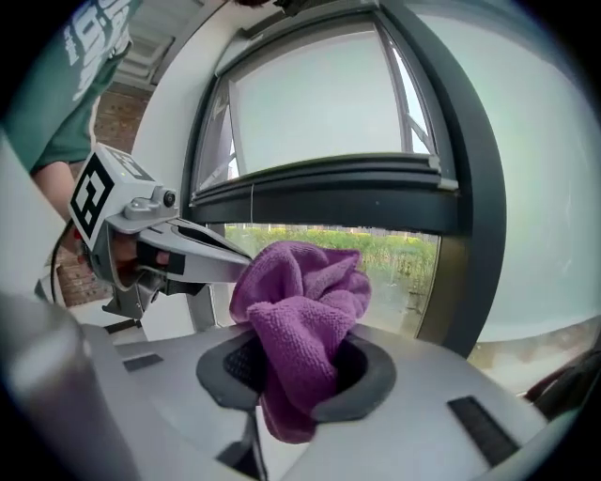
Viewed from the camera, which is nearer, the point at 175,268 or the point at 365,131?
the point at 175,268

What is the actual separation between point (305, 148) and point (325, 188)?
29.3 centimetres

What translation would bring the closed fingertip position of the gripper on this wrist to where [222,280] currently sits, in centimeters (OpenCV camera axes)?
(-6.6, -1.9, 1.3)

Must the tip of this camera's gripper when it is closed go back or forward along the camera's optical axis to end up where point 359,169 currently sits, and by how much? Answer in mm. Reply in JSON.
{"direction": "forward", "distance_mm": 115}

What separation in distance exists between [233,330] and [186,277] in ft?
0.270

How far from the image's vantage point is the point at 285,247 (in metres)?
0.094

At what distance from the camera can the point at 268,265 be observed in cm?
8.9

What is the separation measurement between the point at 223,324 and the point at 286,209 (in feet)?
2.466

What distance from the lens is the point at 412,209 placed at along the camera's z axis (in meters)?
0.200

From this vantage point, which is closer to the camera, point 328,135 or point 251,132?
point 328,135

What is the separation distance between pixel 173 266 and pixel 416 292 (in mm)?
453

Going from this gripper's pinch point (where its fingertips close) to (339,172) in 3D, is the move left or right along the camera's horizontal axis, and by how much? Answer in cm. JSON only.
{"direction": "right", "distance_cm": 7.7}

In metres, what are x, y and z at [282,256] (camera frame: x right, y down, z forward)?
(-0.012, 0.008, 0.091)

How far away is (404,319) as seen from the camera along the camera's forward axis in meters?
0.292

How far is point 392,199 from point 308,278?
0.215 m

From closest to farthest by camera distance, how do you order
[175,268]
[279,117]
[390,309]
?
[175,268] < [390,309] < [279,117]

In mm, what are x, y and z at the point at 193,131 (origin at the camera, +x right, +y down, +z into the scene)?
(-488, -513, 450)

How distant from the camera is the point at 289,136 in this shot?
0.457 m

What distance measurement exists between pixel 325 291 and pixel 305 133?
1.770 feet

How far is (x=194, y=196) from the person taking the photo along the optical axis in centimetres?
48.0

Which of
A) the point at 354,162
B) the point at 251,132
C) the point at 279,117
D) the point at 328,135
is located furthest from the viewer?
the point at 251,132

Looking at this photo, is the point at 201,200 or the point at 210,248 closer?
the point at 210,248

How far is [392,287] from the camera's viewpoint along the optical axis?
1.039 ft

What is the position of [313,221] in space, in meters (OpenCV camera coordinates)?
(0.024, -0.045, 0.280)

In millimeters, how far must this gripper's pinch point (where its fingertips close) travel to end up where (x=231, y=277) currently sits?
64

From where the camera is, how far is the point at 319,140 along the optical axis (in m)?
0.413

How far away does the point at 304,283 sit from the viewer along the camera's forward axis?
0.095 metres
